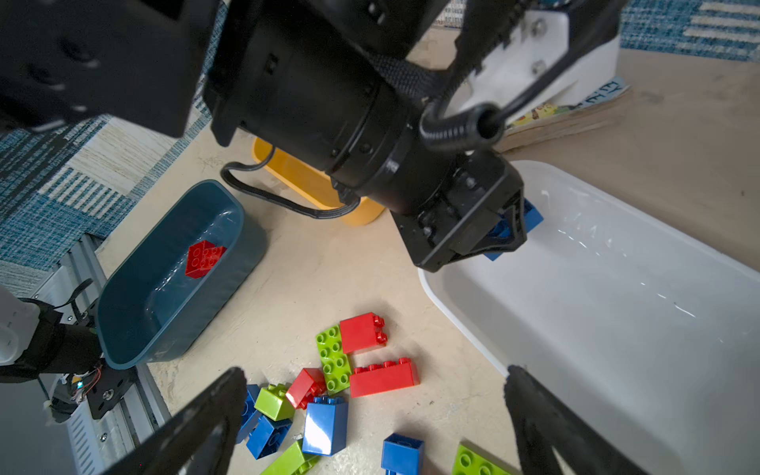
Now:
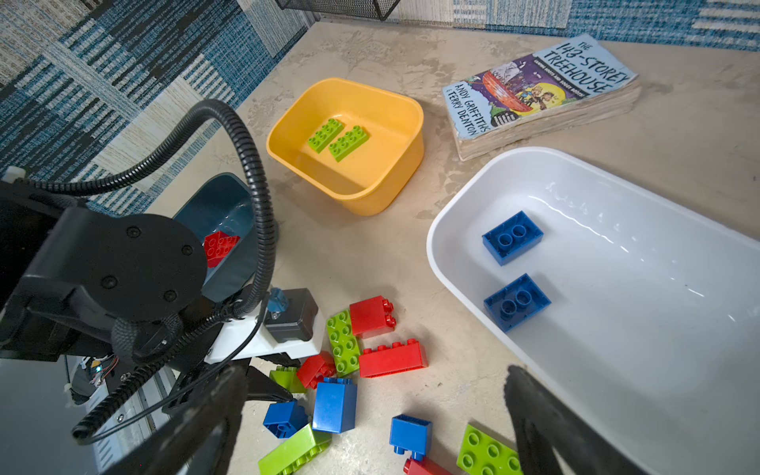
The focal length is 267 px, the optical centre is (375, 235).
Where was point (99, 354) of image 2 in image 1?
[79, 371]
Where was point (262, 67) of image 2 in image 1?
hidden
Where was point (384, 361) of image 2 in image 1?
[375, 380]
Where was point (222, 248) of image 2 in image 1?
[207, 260]
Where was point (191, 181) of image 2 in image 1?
[174, 185]
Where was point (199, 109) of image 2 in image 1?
moved
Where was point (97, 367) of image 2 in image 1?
[79, 383]
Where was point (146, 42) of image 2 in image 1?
hidden
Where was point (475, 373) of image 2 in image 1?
[466, 391]
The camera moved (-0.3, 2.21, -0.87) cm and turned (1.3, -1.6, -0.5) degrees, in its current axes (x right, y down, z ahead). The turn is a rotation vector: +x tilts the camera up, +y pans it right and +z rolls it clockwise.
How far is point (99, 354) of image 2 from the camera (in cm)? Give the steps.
In image 1: (79, 371)
Lens distortion: small, but non-square pixels can throw off triangulation
Estimated depth: about 41.7 cm
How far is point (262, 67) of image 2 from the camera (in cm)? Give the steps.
In image 1: hidden, so can't triangulate
Estimated depth: about 73.3 cm
